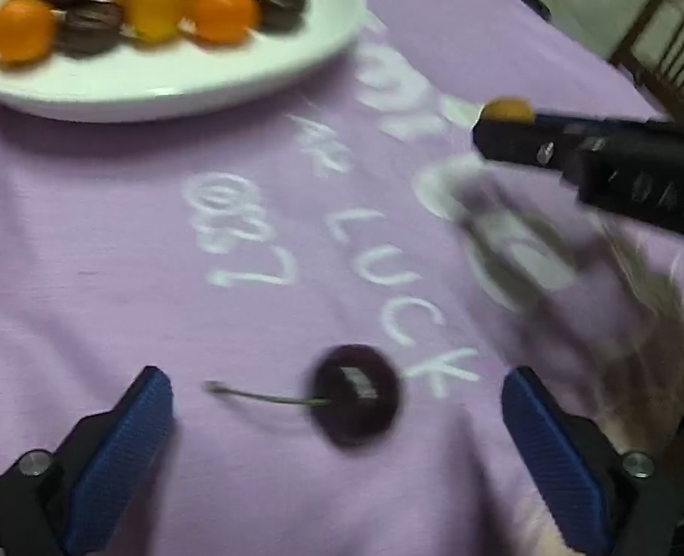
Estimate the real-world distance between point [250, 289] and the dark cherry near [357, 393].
Roughly 5.8 centimeters.
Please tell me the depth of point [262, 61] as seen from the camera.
About 22.8 centimeters.
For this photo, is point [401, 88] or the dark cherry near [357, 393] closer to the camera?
Pretty sure it's the dark cherry near [357, 393].
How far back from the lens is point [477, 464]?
Roughly 13.9 centimeters.
